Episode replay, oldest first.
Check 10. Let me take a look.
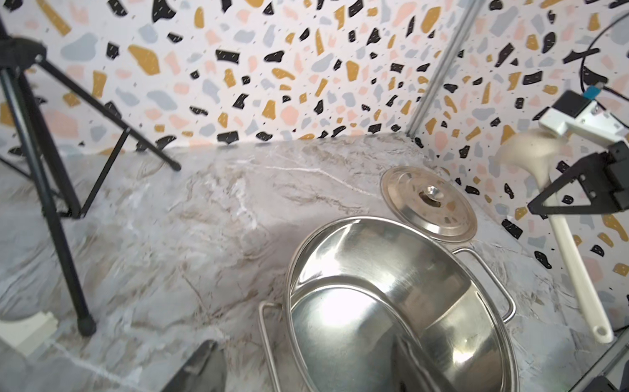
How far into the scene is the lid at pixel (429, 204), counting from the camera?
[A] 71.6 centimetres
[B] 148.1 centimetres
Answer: [A] 71.6 centimetres
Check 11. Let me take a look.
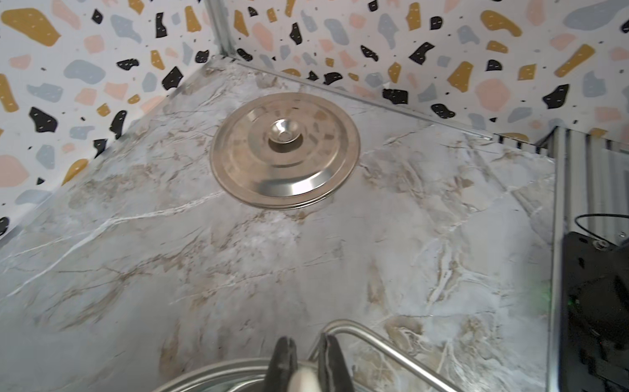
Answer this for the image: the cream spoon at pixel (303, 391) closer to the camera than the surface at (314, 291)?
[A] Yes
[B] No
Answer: [A] Yes
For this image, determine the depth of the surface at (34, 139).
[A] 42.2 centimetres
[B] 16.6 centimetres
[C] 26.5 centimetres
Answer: [A] 42.2 centimetres
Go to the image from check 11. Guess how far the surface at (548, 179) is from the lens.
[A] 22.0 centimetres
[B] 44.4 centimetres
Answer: [B] 44.4 centimetres
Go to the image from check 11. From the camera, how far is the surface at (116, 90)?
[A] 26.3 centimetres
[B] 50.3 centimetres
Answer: [B] 50.3 centimetres
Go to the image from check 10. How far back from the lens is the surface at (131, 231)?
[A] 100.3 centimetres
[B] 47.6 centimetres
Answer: [B] 47.6 centimetres
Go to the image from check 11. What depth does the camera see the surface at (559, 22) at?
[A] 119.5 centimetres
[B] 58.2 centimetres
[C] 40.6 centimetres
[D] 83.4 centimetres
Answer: [C] 40.6 centimetres
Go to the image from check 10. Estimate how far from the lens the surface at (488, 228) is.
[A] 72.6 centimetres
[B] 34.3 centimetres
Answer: [A] 72.6 centimetres
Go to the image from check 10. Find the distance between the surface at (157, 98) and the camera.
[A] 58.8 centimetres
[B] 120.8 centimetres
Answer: [A] 58.8 centimetres
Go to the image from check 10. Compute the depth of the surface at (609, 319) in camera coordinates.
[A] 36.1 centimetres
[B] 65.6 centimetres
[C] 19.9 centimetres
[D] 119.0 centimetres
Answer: [B] 65.6 centimetres
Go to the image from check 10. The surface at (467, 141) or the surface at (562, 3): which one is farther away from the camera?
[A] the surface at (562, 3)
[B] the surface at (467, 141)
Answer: [B] the surface at (467, 141)
